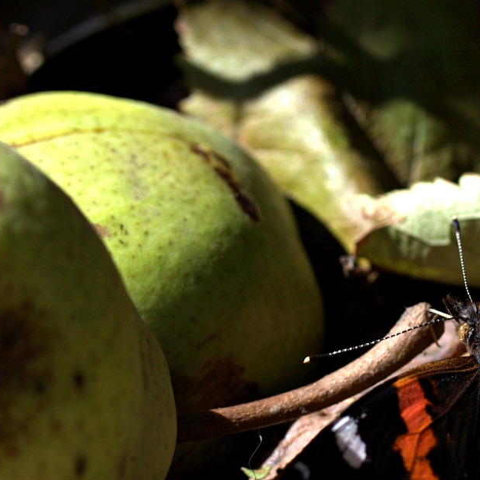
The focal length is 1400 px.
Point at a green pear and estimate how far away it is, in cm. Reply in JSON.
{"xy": [183, 238], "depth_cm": 13.3}
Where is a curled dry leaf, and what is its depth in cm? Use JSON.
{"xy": [354, 387], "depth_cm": 13.9}
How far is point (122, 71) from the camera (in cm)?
19.7
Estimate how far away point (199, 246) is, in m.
0.134
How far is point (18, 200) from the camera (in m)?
0.103
